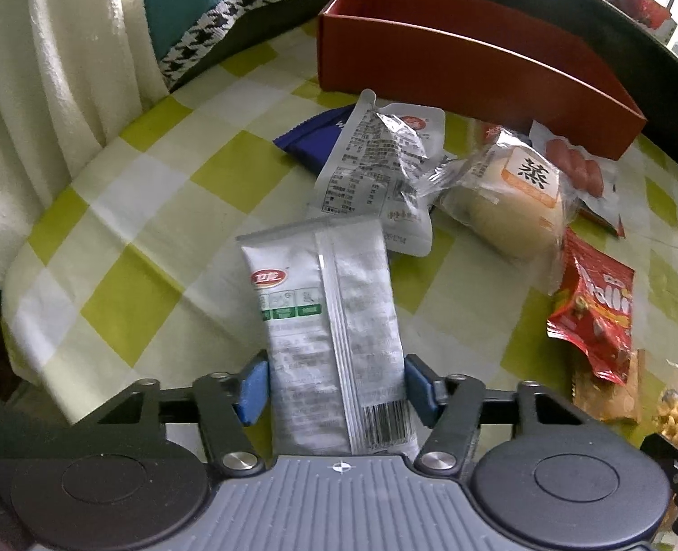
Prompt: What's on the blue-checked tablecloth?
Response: The tablecloth's checks are green, not blue; snack packets and a box are on it.

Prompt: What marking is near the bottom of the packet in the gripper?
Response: There is a black barcode near its bottom right corner.

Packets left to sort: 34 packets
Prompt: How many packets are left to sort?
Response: There are 34 packets left to sort.

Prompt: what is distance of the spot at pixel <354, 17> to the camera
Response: 18.0 centimetres

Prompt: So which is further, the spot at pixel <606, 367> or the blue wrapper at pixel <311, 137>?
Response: The blue wrapper at pixel <311, 137>

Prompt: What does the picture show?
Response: A gripper is closing around a silver packet on a checked tablecloth, with other wrapped snacks and an open box nearby.

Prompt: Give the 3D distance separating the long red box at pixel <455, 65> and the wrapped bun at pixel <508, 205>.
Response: 12.1 centimetres

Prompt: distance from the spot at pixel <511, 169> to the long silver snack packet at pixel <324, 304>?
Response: 12.5 centimetres

